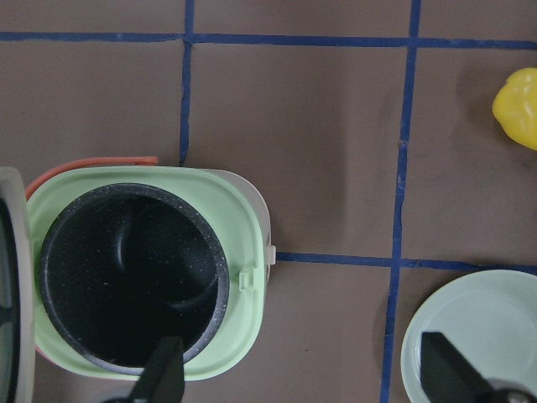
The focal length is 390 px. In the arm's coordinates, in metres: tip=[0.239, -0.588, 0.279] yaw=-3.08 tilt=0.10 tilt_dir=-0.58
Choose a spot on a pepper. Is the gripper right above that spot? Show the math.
Pepper: at (515, 102)
Spot straight below the gripper: (302, 244)
Offset right in the image: about 0.210 m
Offset up in the image: about 0.145 m
Image right, in the arm's axes = (cos(yaw), sin(yaw)) = (cos(-3.08), sin(-3.08)) = (-0.998, -0.062)
Image up, in the arm's axes = (-sin(yaw), cos(yaw)) = (0.062, -0.998)
Move = offset right * image right + offset up * image up = 0.210 * (-0.998, -0.062) + 0.145 * (0.062, -0.998) = (-0.201, -0.158) m
New position = tip + move = (0.239, -0.588) + (-0.201, -0.158) = (0.038, -0.746) m
Length of the move = sqrt((-0.201)^2 + (-0.158)^2) = 0.256 m
Lined up (within 0.02 m)? 0.256 >= 0.02, so no
